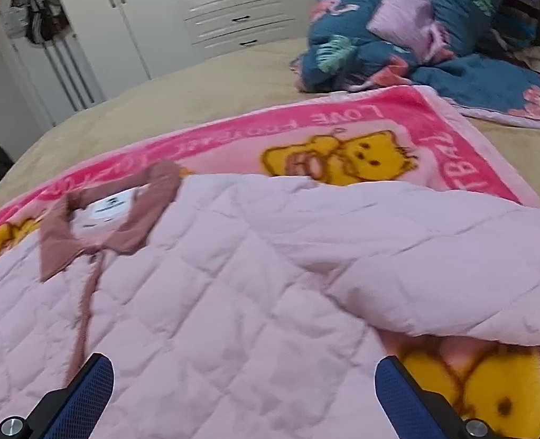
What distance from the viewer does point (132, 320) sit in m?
0.267

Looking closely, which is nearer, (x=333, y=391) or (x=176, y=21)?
(x=333, y=391)

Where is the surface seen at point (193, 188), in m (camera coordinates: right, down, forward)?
(-0.097, -0.042, 0.411)

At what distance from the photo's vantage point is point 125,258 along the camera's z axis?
1.117ft

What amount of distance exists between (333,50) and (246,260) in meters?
0.578

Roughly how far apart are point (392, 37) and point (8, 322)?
35.73 inches

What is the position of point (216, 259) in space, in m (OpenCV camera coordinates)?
(-0.050, 0.037, 0.302)

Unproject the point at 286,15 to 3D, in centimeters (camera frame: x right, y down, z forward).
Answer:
(15.2, -157.8, 213.3)

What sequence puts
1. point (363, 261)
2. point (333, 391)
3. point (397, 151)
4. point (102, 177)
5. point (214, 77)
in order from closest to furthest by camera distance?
point (333, 391)
point (363, 261)
point (397, 151)
point (102, 177)
point (214, 77)

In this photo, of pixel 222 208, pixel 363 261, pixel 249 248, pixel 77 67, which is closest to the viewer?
pixel 363 261

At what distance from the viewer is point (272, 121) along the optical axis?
0.594 meters

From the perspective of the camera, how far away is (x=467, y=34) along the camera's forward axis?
23.51 inches

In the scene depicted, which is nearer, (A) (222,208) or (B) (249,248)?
(B) (249,248)

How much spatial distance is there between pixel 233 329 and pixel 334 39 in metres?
0.673

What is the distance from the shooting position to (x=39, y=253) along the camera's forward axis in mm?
384

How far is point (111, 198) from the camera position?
1.509 feet

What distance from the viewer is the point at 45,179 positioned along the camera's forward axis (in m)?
0.760

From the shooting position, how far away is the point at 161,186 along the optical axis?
0.411 m

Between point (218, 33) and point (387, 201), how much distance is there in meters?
2.370

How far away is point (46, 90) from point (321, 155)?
338.3cm

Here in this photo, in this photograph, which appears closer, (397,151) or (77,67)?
(397,151)

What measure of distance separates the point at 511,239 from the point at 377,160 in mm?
219

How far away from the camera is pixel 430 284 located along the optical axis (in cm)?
21.2
